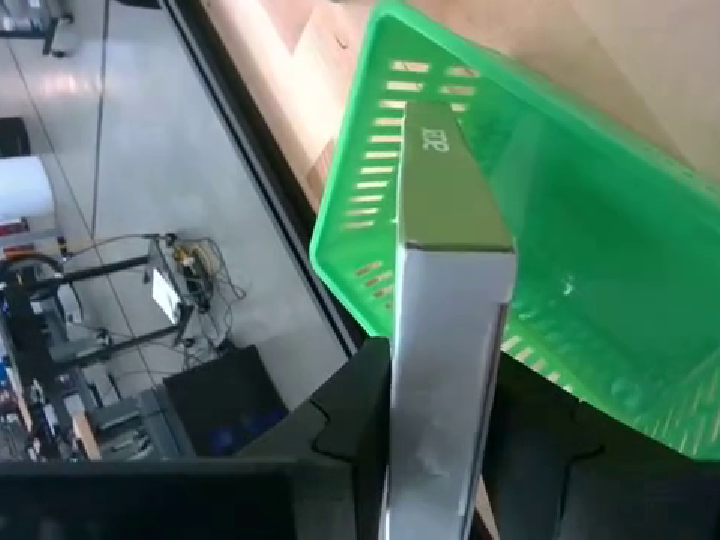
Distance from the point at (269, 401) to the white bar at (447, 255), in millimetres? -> 2465 millimetres
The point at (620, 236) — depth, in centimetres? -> 16.6 centimetres
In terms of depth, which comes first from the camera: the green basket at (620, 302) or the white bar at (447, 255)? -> The white bar
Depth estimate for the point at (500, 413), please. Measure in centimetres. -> 8.0 centimetres
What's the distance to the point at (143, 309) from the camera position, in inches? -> 125.8 inches
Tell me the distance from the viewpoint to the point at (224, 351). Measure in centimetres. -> 258.3 centimetres
